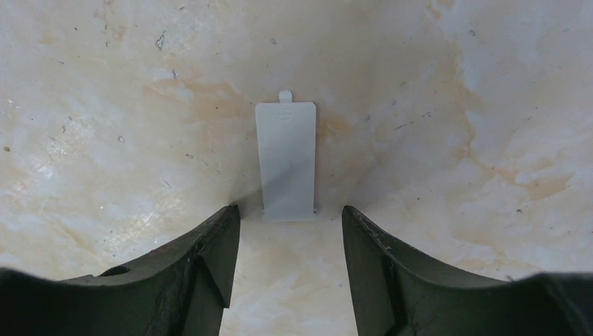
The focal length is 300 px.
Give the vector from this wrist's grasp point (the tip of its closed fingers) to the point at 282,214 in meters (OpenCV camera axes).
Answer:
(-0.003, 0.002, 0.003)

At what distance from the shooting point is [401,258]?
8.3 centimetres

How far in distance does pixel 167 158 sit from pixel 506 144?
0.494 ft

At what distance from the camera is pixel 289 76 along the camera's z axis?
4.52 inches

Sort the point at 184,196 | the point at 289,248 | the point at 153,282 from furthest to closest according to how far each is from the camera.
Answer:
the point at 289,248 → the point at 184,196 → the point at 153,282

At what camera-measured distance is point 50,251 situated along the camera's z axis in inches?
6.43

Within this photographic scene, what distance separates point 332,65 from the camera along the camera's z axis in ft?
0.371

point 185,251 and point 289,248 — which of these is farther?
point 289,248

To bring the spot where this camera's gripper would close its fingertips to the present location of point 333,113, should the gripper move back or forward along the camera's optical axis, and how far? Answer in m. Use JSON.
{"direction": "back", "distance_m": 0.026}

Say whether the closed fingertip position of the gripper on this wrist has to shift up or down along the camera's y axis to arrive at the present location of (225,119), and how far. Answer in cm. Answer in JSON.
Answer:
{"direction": "up", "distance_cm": 4.1}

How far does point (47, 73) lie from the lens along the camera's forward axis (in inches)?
4.41

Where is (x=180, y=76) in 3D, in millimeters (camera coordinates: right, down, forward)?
(-44, -35, 114)

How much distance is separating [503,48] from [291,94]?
0.264 feet

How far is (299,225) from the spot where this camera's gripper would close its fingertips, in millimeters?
12

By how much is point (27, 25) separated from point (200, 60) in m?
0.059

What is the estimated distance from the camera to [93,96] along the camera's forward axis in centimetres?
11.7

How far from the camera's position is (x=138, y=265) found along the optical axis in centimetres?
7.7

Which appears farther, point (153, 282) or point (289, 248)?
point (289, 248)

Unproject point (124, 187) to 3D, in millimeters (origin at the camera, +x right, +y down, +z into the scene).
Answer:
(-81, 8, 141)

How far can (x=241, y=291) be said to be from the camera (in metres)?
0.185

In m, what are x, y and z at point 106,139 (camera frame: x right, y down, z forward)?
(-0.081, -0.013, 0.127)

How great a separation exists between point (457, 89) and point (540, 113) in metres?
0.040

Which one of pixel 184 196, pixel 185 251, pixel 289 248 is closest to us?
pixel 185 251

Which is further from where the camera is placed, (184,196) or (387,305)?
(184,196)

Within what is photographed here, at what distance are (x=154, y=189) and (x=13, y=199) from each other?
69 mm

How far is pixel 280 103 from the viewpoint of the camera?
120mm

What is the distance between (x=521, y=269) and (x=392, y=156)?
0.400 ft
